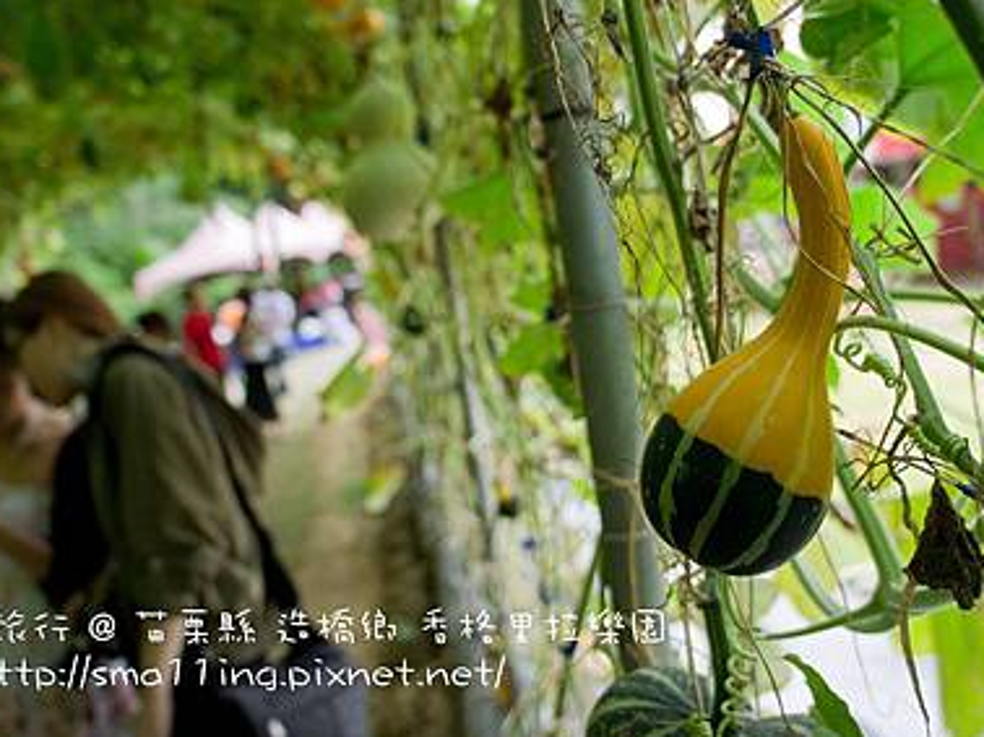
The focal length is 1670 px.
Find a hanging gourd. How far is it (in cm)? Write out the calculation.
Position in the image: (761, 399)
Endpoints: (709, 566), (823, 134)
Apparent span = sqrt((823 - 709)**2 + (566 - 134)**2) = 447 px
Physical span ~ 15.6 cm
Depth = focal length * physical span / apparent span = 1670 * 15.6 / 447 = 58.3 cm
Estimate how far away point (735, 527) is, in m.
0.58
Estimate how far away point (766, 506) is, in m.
0.58
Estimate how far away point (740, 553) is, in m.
0.59
